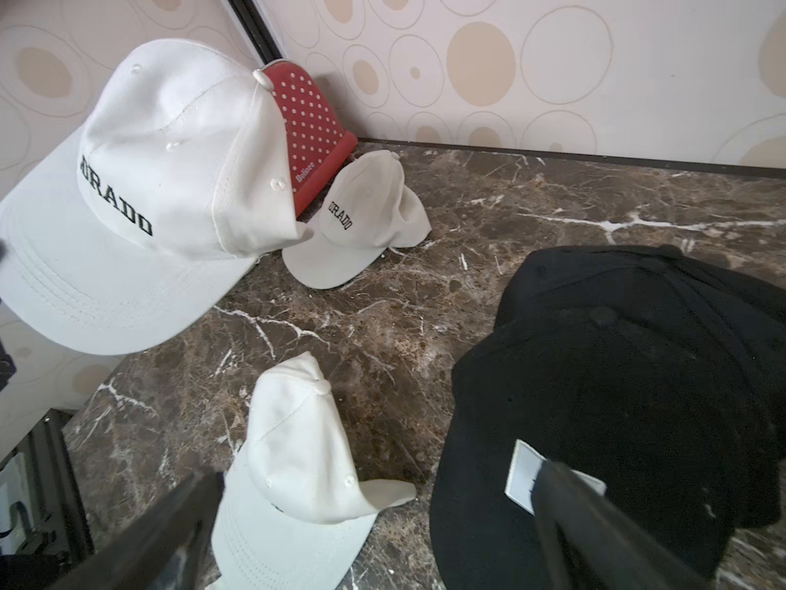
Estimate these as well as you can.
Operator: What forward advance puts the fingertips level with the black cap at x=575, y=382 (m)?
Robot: 0.090
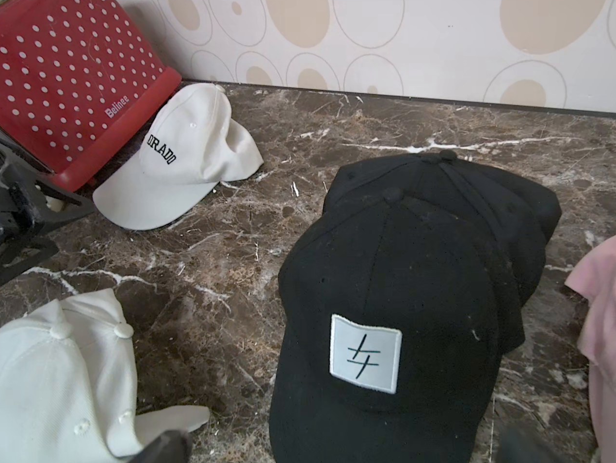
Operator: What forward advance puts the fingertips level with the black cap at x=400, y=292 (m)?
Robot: 0.113
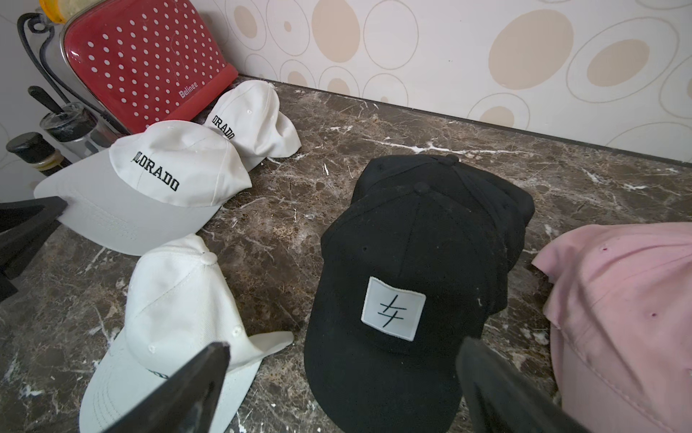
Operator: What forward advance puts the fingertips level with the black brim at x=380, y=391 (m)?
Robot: 0.070
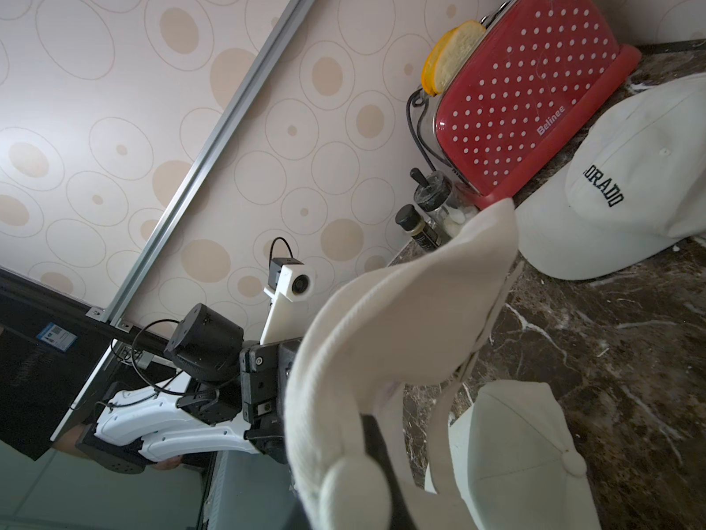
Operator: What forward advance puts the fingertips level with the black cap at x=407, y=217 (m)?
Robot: 0.430
